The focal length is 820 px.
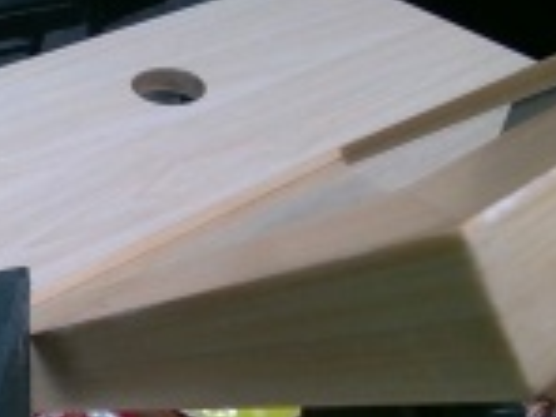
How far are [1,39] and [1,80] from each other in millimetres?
653

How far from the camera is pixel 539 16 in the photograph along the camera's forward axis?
44.05 inches

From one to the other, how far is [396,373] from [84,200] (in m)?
0.392

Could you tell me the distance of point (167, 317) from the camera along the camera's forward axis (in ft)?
0.288

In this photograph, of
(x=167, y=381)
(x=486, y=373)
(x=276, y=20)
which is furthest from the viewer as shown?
(x=276, y=20)

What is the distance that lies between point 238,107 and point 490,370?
0.493 meters

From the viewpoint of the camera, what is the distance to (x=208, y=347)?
0.086 m

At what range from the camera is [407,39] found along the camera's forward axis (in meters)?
0.663

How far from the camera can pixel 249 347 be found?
8.1 cm

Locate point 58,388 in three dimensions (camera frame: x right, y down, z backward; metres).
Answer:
(-0.036, 0.029, -0.127)

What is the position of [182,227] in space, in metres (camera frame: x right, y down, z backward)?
(-0.037, 0.007, -0.307)

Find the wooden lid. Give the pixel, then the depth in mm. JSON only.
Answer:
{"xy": [509, 253], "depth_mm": 63}

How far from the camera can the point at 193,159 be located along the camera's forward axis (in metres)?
0.494

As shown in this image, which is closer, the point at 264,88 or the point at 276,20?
the point at 264,88

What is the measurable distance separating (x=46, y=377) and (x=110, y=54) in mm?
484

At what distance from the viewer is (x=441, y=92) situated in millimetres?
604

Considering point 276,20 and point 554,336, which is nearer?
point 554,336

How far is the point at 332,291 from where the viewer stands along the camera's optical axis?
7.1 centimetres
